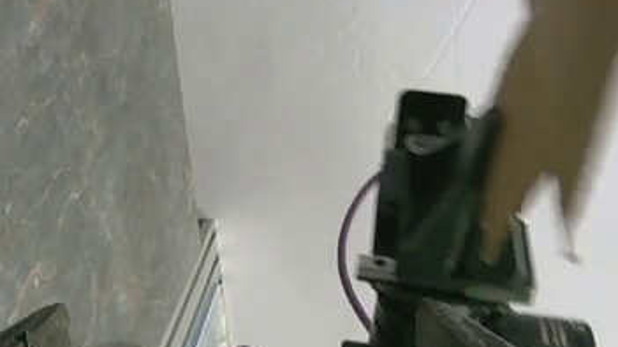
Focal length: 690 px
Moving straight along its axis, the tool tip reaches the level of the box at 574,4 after 7.9 centimetres.
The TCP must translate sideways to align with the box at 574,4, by 8.7 centimetres right.
